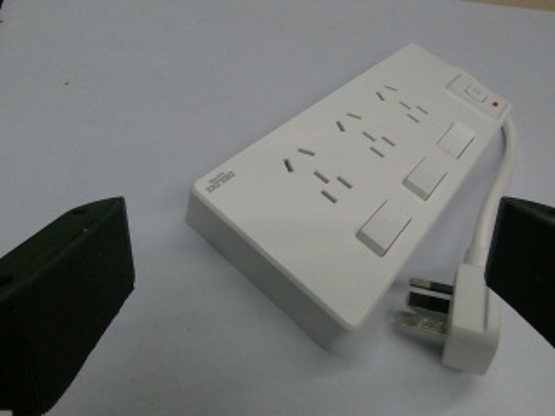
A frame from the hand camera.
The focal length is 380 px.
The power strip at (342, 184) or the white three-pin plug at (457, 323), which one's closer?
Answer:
the white three-pin plug
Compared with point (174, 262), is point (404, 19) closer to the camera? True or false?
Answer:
false
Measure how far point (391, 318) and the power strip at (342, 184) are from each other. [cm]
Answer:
about 6.3 cm
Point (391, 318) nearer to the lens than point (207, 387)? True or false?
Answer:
false
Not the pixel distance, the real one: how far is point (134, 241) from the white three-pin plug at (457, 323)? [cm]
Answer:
about 13.1 cm
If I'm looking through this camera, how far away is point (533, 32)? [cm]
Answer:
about 40.3 cm
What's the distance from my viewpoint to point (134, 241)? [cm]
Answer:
about 15.9 cm
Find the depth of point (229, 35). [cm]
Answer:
about 26.7 cm
